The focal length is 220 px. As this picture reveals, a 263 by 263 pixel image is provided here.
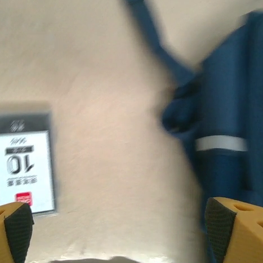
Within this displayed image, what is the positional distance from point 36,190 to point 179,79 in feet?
0.523

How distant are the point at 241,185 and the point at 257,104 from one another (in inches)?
2.68

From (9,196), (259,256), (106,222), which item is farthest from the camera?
(106,222)

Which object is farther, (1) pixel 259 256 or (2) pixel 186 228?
(2) pixel 186 228

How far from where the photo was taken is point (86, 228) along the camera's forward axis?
196 millimetres

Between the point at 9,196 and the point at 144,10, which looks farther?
the point at 144,10

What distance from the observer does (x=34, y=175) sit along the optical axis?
17.4 cm

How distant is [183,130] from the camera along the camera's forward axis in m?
0.200

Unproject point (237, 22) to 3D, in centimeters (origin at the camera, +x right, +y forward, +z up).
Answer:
(11.6, 24.8, 12.0)

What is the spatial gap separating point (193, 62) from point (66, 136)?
0.148 meters

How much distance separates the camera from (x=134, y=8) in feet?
0.688

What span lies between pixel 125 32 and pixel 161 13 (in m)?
0.045

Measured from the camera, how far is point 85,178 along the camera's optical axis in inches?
7.73

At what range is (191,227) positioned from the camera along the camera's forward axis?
22.8 cm

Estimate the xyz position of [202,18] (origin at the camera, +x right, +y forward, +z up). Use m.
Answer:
(0.075, 0.235, 0.119)

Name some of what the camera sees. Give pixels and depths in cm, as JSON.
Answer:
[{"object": "flat white card packet", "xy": [22, 165], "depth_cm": 17.2}]

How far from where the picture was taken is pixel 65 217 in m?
0.191

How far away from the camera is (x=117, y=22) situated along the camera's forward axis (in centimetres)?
20.7
